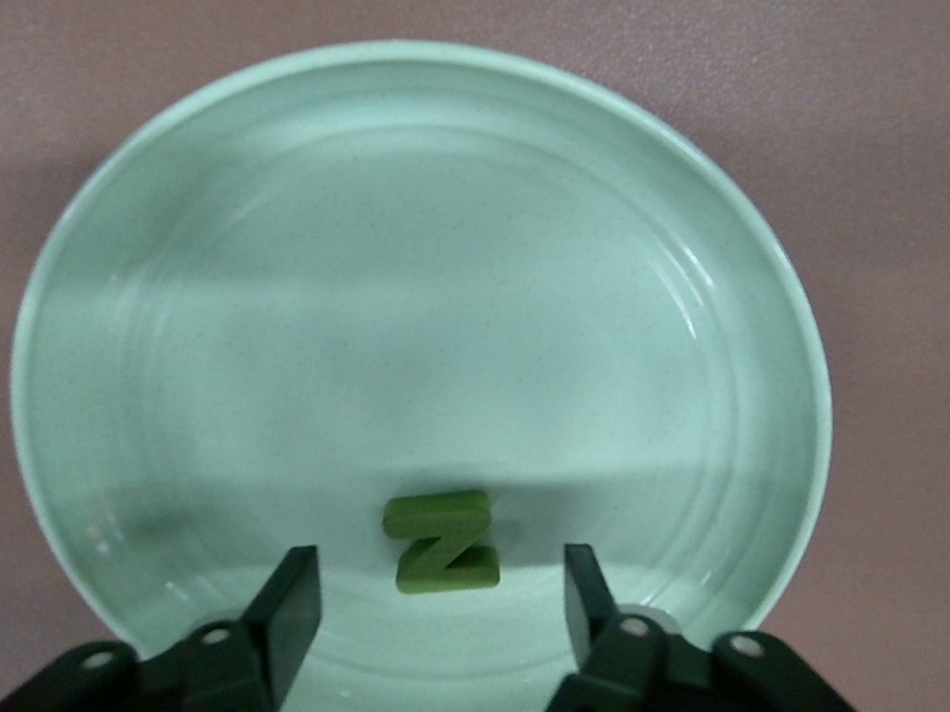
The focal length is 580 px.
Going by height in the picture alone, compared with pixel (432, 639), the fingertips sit higher.
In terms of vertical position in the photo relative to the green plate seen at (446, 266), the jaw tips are further down.
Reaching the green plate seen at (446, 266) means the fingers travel 0.3 centimetres to the right, 8.5 centimetres up and 1.0 centimetres back.
